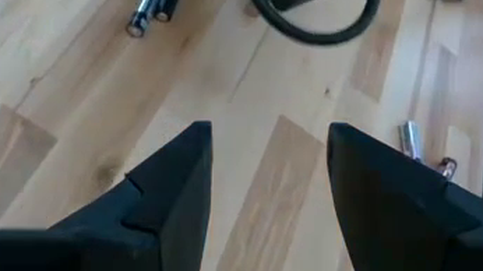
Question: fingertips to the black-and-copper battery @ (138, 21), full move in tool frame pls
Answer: left by 3.1 inches; down by 1.1 inches; forward by 9.2 inches

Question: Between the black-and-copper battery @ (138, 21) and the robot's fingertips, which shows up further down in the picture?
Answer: the robot's fingertips

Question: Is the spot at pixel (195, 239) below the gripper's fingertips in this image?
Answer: yes

